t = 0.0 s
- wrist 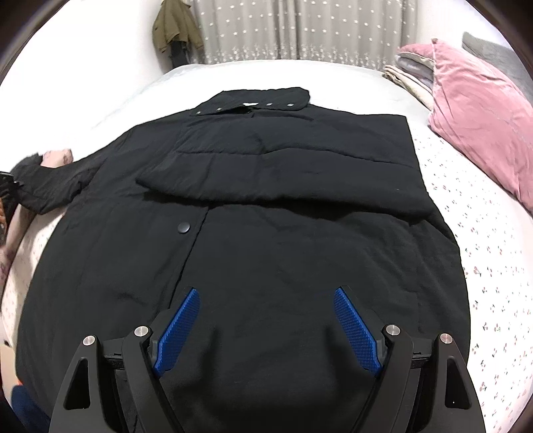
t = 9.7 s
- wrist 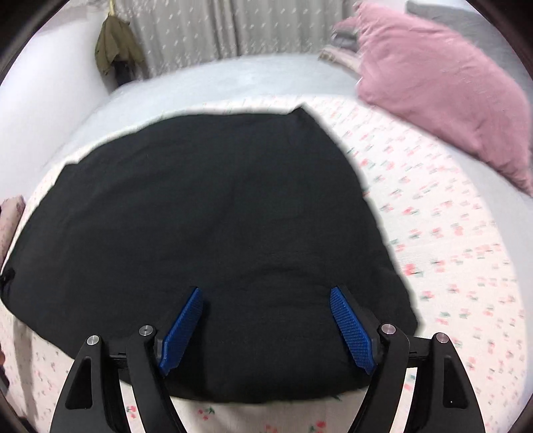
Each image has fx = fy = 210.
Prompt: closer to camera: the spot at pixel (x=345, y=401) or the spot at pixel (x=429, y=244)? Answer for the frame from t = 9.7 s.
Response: The spot at pixel (x=345, y=401), by the look of it.

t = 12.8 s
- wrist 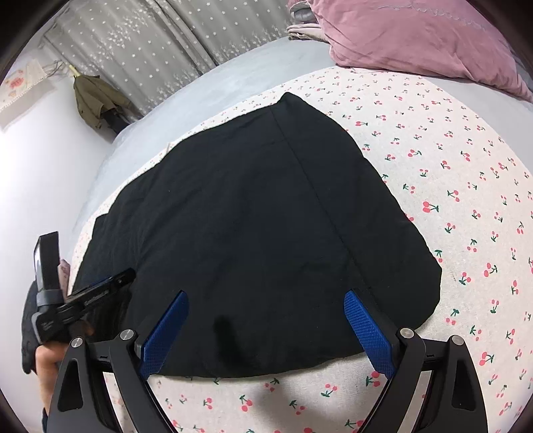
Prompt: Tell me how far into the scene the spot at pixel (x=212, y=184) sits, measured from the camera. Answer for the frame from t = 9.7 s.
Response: The camera is 19.4 cm from the spot at pixel (x=212, y=184).

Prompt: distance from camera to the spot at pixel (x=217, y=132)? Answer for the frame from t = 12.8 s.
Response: Close to 30.8 cm.

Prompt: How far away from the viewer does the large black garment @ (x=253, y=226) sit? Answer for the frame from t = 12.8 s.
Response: Looks like 18.7 cm.

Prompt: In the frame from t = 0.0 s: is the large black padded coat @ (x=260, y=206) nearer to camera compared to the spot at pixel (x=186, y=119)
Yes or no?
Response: Yes.

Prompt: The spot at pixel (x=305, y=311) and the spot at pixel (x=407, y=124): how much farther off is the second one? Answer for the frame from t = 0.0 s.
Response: Around 12.1 cm, I think.

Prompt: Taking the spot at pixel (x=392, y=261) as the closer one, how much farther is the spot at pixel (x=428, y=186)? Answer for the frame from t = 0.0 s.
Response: Roughly 6.3 cm farther from the camera.

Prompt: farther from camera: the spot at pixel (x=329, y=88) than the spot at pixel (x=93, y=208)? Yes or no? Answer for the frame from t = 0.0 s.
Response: Yes.

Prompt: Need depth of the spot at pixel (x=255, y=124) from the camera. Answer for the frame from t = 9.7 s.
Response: Looks like 26.3 cm.

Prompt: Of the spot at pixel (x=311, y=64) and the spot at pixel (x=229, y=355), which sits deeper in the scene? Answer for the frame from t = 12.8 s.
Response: The spot at pixel (x=311, y=64).

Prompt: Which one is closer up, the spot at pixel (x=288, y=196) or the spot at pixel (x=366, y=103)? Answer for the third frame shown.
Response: the spot at pixel (x=288, y=196)

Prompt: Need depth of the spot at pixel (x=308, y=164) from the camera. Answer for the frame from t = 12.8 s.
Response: 19.2 cm.

